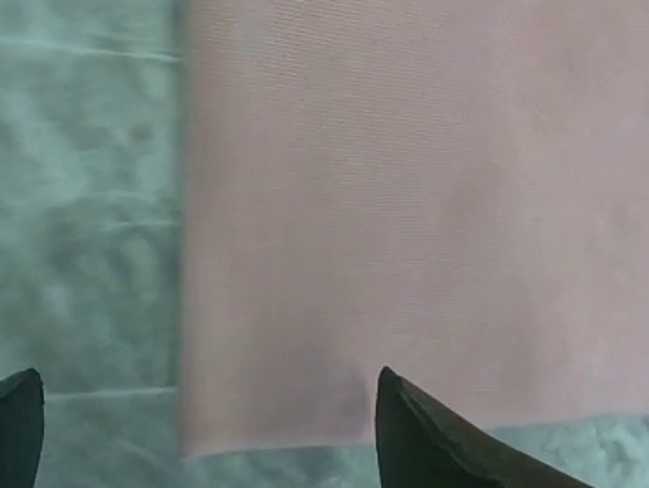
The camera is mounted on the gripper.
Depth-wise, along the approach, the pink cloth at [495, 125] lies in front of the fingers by 6.1 centimetres.
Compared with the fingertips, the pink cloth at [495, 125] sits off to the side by 6.8 centimetres right.
